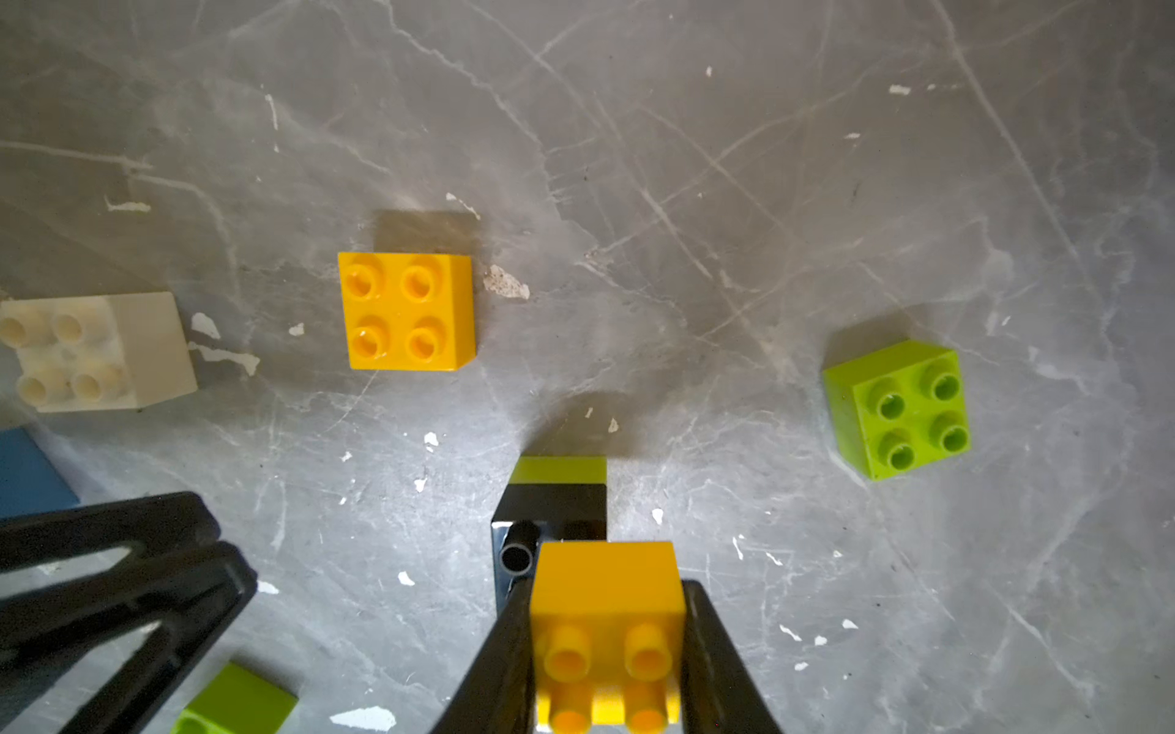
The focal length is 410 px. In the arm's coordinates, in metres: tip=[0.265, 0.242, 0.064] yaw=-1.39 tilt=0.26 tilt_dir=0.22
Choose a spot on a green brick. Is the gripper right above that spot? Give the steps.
Green brick: pixel (895, 393)
Where the gripper would land: (604, 604)
Offset right in the picture ≈ 0.085 m
Offset up in the picture ≈ 0.038 m
Picture right, in the arm's axes = (cos(yaw), sin(yaw)) = (cos(-1.39), sin(-1.39)) = (0.180, -0.984)
Picture up, in the arm's axes = (-sin(yaw), cos(yaw)) = (0.984, 0.180)
Move = offset right × picture right + offset up × picture up = 0.085 × (0.180, -0.984) + 0.038 × (0.984, 0.180) = (0.053, -0.077) m
Goal = tip + move = (0.265, 0.242) + (0.053, -0.077) = (0.318, 0.165) m
Length of the move = √(0.053² + (-0.077)²) = 0.093 m
Lined up (within 0.02 m)? 0.093 ≥ 0.02, so no
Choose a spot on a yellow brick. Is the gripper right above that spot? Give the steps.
Yellow brick: pixel (406, 294)
Where the gripper would land: (604, 604)
Offset right in the picture ≈ -0.055 m
Offset up in the picture ≈ 0.064 m
Picture right, in the arm's axes = (cos(yaw), sin(yaw)) = (cos(-1.39), sin(-1.39)) = (0.180, -0.984)
Picture up, in the arm's axes = (-sin(yaw), cos(yaw)) = (0.984, 0.180)
Move = offset right × picture right + offset up × picture up = -0.055 × (0.180, -0.984) + 0.064 × (0.984, 0.180) = (0.053, 0.066) m
Goal = tip + move = (0.265, 0.242) + (0.053, 0.066) = (0.318, 0.308) m
Length of the move = √(0.053² + 0.066²) = 0.085 m
Lined up (within 0.02 m)? 0.085 ≥ 0.02, so no
